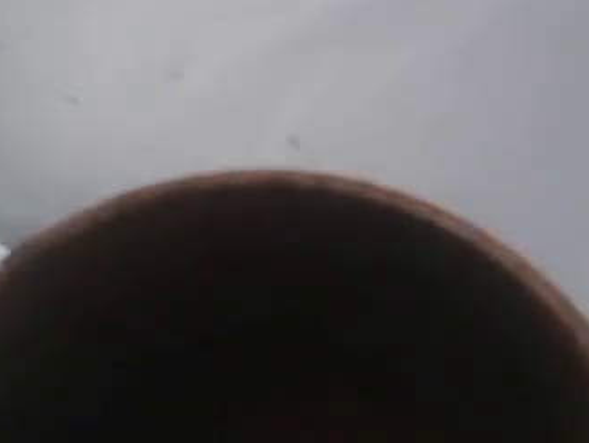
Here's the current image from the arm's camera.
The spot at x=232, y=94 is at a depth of 591 mm.
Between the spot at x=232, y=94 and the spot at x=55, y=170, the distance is 166 mm.
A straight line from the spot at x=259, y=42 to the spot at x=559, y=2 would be 184 mm long.
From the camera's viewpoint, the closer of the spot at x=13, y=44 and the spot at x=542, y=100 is the spot at x=542, y=100.
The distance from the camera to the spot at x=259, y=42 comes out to 572 mm.
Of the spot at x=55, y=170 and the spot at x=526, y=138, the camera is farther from the spot at x=55, y=170.
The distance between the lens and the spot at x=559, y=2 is 493 mm.
